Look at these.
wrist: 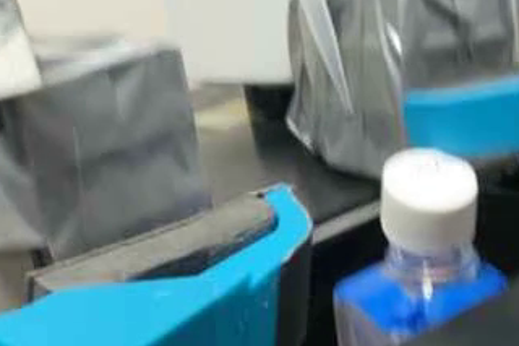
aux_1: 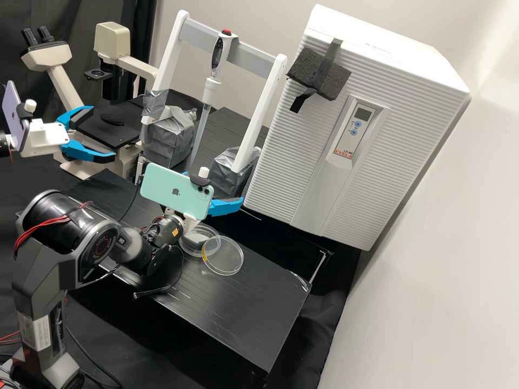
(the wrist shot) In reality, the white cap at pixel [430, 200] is 4 cm wide.
